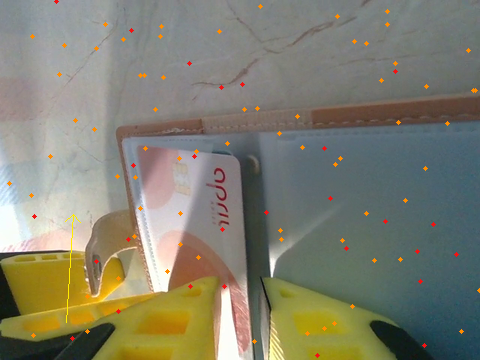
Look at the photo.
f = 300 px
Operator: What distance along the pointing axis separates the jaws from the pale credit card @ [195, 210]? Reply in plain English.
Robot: Close to 17 mm.
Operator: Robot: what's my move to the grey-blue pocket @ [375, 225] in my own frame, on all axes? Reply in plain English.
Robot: You'd move 30 mm right, 35 mm up and 13 mm back.
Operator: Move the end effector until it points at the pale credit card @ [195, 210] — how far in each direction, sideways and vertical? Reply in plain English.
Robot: Slide 15 mm left and 20 mm up.
